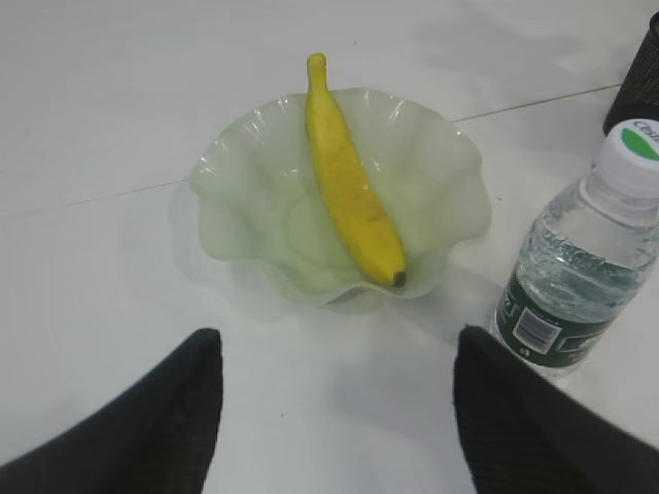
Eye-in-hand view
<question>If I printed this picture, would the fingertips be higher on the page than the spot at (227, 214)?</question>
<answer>No.</answer>
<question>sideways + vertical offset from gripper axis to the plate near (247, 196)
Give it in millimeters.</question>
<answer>It's 70 millimeters left and 48 millimeters down in the gripper's frame.</answer>
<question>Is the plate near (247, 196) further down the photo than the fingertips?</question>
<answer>No.</answer>
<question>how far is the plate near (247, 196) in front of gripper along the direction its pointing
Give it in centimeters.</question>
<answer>28.9 centimeters along the approach axis.</answer>
